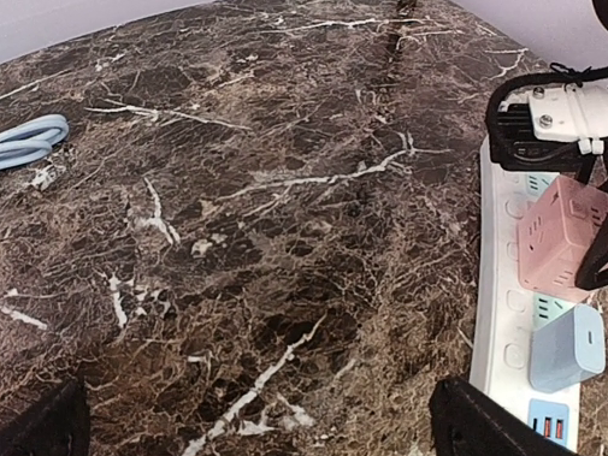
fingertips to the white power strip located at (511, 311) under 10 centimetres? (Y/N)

N

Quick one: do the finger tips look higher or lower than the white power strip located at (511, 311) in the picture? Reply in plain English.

The finger tips are lower in the picture.

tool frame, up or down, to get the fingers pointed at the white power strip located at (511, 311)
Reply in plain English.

In the end effector's frame, the vertical direction toward the white power strip located at (511, 311) is down.

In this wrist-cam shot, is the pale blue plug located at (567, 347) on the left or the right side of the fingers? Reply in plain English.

From the hand's current position, the pale blue plug located at (567, 347) is to the right.

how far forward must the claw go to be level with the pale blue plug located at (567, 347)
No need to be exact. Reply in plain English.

Looking down the gripper's axis, the fingertips are behind the pale blue plug located at (567, 347) by 6 centimetres.

